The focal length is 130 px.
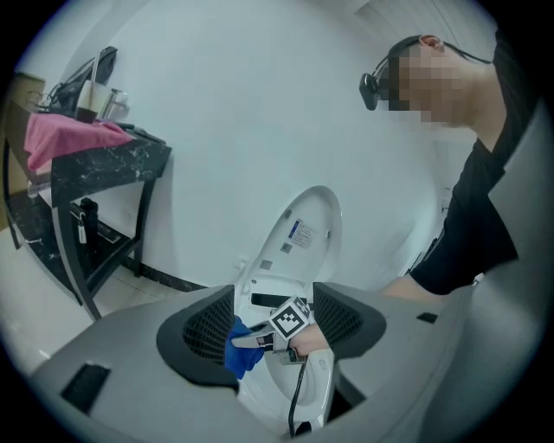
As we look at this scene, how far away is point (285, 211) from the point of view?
51.6 cm

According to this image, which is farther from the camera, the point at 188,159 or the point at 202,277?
the point at 202,277

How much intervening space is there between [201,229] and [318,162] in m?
0.62

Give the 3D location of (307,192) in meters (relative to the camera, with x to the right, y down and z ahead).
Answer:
(0.130, -0.118, 0.533)

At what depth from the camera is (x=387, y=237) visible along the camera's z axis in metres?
0.85

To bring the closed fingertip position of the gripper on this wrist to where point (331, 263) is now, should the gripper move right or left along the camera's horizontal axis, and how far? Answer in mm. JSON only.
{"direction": "right", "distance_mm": 274}

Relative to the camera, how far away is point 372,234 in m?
0.77

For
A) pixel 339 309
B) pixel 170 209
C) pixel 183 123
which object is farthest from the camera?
pixel 170 209

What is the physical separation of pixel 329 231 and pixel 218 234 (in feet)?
1.72

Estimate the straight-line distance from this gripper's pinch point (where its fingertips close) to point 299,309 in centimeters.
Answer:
21.9

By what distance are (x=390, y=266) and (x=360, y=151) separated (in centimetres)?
110.0

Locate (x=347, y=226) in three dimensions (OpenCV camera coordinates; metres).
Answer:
(0.390, 0.032, 0.668)

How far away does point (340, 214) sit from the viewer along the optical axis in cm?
59.4

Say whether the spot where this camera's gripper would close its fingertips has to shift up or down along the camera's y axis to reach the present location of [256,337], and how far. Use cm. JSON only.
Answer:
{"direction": "down", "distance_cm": 22.4}

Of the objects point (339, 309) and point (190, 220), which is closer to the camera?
point (339, 309)

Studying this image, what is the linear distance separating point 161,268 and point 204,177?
0.64 meters

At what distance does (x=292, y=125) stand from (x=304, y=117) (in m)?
0.08

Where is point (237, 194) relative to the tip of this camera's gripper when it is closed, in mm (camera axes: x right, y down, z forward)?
(-167, -161, 405)

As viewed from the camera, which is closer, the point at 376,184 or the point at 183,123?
the point at 183,123

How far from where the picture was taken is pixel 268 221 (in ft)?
1.85

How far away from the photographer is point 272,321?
24.6cm

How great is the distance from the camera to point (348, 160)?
1.903ft

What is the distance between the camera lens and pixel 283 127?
1.520 ft

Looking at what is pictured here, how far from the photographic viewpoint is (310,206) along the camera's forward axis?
553 millimetres

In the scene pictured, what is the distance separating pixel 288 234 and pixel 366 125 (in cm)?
76.6

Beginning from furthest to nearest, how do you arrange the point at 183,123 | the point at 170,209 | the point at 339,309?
the point at 170,209 > the point at 183,123 > the point at 339,309

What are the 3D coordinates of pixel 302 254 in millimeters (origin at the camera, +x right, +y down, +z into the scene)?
(120, 161, 592)
